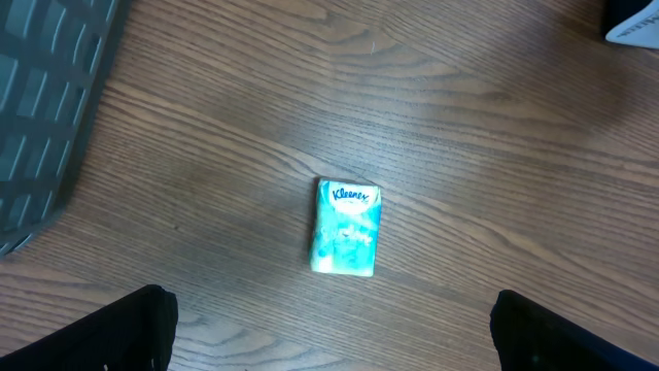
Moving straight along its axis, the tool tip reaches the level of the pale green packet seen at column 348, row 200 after 17 cm.
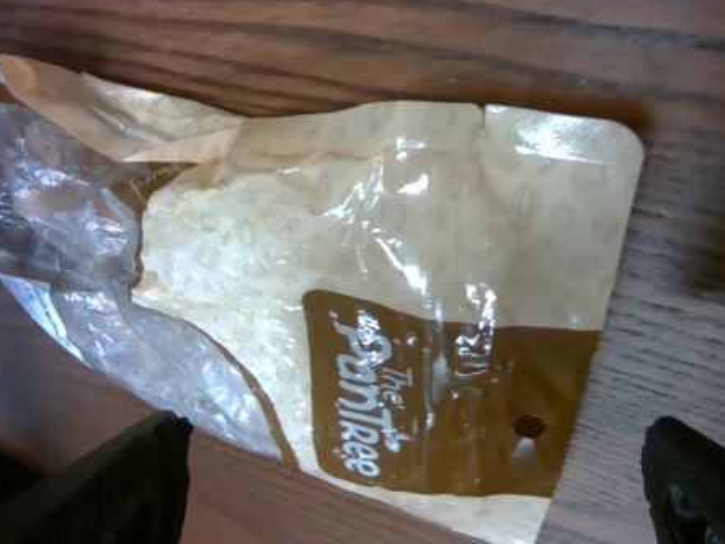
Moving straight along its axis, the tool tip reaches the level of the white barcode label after 7 cm.
